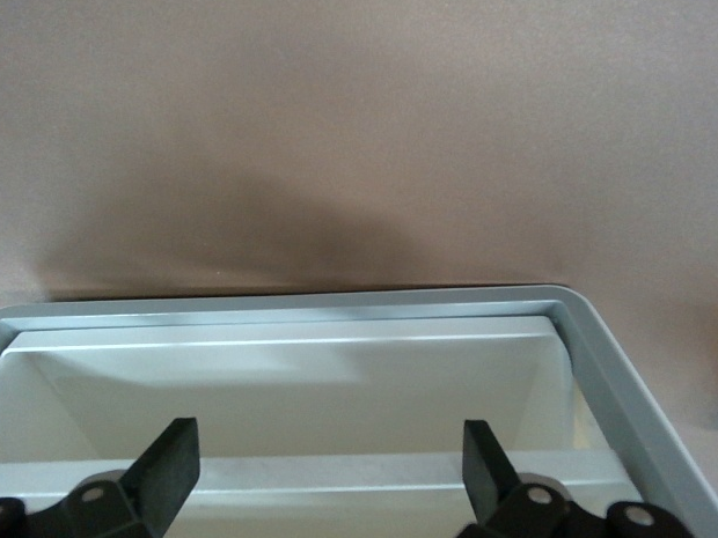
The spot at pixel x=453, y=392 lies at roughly 220 mm from the camera.
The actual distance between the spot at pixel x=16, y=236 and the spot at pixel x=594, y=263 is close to 265 mm.
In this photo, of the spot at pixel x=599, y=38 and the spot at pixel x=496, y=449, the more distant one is the spot at pixel x=599, y=38.
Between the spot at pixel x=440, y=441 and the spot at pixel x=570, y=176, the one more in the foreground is the spot at pixel x=570, y=176.
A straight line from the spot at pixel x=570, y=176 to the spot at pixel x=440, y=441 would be 155 mm long.
